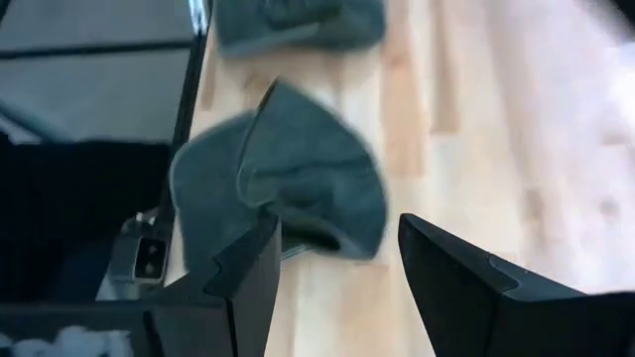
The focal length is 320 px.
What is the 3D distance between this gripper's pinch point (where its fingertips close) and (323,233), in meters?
0.18

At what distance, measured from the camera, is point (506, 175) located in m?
0.34

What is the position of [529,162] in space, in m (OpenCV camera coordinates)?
(0.224, -0.015, 0.337)

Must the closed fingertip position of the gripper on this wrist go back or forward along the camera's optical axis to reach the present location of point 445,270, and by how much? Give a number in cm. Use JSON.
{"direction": "back", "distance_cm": 3.4}

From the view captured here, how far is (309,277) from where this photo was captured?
32.4 centimetres

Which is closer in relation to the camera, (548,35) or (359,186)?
(359,186)

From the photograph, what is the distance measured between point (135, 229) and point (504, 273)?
0.33m

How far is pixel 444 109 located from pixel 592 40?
0.20 m

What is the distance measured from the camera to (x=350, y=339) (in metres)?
0.30

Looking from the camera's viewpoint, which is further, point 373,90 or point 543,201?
point 373,90

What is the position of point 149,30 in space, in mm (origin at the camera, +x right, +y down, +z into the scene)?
(-828, -728, 1587)

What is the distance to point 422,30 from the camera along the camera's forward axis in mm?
410

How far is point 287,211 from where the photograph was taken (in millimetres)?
321

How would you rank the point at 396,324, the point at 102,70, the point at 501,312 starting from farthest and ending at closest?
the point at 102,70 > the point at 396,324 > the point at 501,312

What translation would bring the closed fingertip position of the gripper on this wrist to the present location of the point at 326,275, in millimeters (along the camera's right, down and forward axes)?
(0, 80, 214)

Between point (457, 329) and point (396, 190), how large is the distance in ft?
0.91

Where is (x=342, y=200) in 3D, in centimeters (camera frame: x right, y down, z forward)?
(2.6, 2.4, 32.0)

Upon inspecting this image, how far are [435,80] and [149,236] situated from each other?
360mm

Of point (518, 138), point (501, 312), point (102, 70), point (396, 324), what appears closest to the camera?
point (501, 312)

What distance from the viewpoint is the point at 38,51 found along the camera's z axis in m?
1.63

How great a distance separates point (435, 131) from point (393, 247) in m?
0.14

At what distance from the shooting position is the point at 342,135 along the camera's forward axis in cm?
35.3

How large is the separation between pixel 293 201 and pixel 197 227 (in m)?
0.11

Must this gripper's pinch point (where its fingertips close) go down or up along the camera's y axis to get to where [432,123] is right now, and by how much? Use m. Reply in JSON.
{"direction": "up", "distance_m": 0.079}

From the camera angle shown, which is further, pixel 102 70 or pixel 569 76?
pixel 102 70

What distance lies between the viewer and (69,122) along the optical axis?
1445 millimetres

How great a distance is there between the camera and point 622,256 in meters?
0.30
